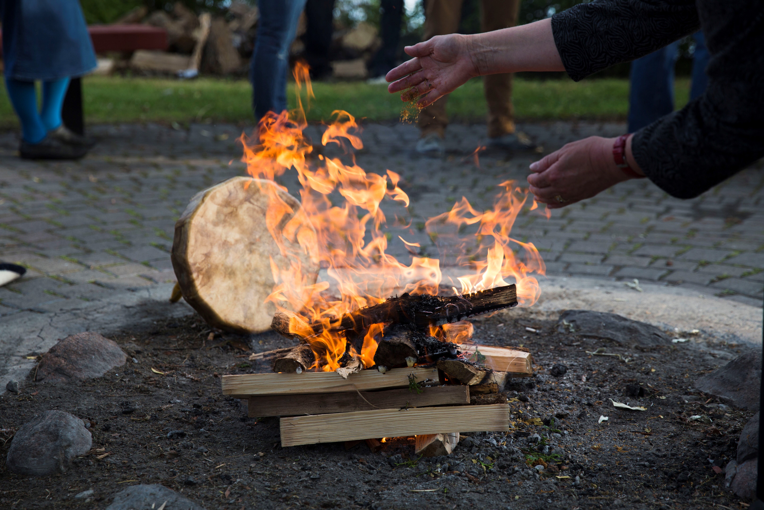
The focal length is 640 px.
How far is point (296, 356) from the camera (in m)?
2.20
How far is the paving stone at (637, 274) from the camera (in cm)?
414.1
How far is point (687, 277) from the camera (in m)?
4.06
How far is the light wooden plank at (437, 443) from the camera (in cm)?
214.8
